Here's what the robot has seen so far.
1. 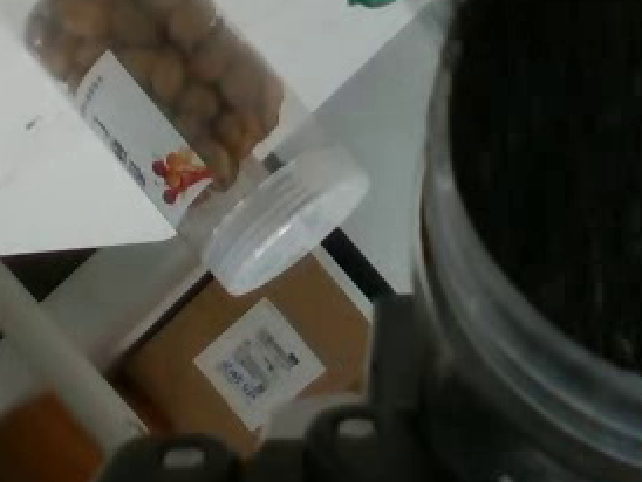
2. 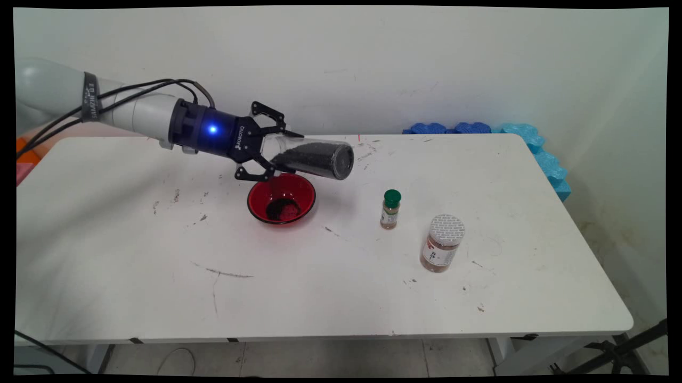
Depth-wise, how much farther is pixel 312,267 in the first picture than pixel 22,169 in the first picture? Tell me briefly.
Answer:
75.7 cm behind.
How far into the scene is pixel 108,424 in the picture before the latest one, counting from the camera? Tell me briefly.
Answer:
I'd say 122.7 cm.
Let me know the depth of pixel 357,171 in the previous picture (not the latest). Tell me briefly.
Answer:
Looks like 49.5 cm.
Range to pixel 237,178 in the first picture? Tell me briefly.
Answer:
Roughly 48.0 cm from the viewpoint.
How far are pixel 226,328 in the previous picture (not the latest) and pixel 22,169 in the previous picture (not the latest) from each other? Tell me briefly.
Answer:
My estimate is 80.1 cm.
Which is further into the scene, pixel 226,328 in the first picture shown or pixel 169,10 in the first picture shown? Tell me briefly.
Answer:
Pixel 226,328 in the first picture shown, I'd say.
